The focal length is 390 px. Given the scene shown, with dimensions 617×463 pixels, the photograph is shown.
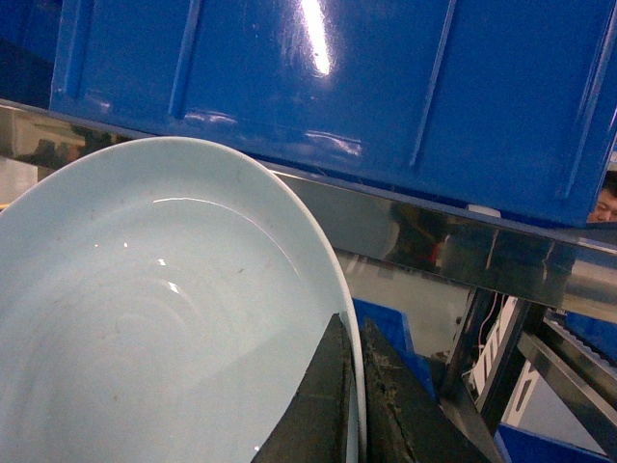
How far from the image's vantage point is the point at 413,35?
25.5 cm

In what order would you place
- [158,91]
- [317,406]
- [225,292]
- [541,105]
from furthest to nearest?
1. [158,91]
2. [541,105]
3. [225,292]
4. [317,406]

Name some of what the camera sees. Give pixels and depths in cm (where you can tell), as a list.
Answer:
- steel rail (464, 251)
- tray (145, 317): 13.1 cm

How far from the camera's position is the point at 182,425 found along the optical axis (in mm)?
113

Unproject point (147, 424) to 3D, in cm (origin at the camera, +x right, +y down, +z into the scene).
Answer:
(-5.0, 5.6, 11.7)

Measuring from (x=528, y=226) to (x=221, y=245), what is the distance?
0.178 meters

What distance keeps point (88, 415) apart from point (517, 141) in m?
0.262

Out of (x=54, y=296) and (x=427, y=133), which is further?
(x=427, y=133)

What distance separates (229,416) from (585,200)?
23.8 cm

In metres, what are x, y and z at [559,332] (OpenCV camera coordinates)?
(0.526, 0.197, 0.824)

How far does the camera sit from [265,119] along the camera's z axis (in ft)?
0.933

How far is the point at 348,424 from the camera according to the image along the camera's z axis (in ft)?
0.286

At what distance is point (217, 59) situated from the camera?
293 millimetres

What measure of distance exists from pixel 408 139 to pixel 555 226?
108 millimetres

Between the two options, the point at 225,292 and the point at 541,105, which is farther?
the point at 541,105

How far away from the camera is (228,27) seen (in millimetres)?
291

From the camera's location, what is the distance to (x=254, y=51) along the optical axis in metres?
0.286

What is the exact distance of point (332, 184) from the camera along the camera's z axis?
0.225 m
